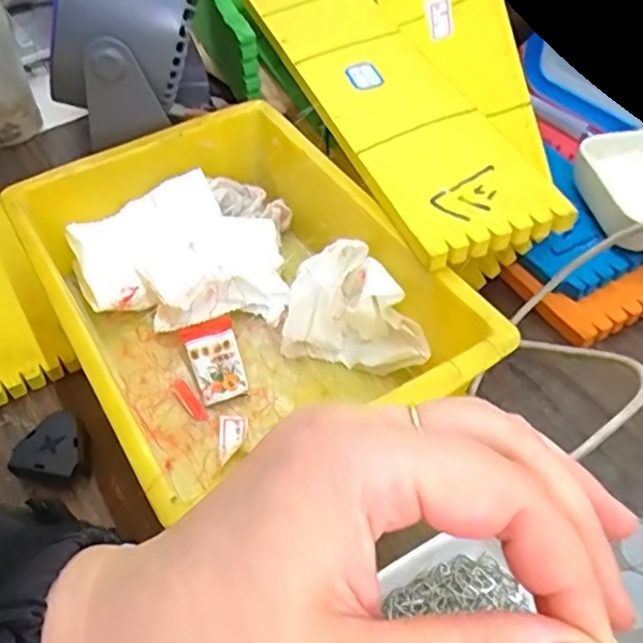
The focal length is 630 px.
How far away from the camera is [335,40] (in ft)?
1.49

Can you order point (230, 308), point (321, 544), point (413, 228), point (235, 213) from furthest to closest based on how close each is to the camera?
point (235, 213)
point (230, 308)
point (413, 228)
point (321, 544)

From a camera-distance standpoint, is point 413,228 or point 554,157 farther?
point 554,157

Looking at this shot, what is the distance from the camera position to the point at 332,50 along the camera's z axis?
1.459ft

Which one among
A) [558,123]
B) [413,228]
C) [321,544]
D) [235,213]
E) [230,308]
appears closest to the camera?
[321,544]

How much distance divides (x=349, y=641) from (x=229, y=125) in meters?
0.35

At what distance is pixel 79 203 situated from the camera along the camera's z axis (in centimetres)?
38.3

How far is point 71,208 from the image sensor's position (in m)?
0.38

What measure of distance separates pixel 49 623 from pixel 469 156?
305mm

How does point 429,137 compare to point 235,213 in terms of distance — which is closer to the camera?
point 429,137

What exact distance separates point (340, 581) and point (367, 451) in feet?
0.10

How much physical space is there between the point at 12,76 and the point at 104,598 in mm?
477

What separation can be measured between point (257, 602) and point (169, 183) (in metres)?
0.33

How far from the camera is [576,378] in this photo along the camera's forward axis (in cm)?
37.3

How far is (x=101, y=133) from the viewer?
0.45 m

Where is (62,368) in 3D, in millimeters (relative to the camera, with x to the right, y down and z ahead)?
(-153, 28, 361)

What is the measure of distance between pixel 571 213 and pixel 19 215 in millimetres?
297

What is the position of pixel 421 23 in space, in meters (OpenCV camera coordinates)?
(0.069, -0.210, 0.462)

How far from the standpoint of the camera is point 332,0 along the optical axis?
0.48 metres

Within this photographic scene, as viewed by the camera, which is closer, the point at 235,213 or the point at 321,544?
the point at 321,544

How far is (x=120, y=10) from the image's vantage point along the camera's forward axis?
1.471 feet

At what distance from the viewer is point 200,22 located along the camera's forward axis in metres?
0.52

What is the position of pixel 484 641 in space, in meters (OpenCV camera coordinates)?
(0.035, 0.068, 0.136)
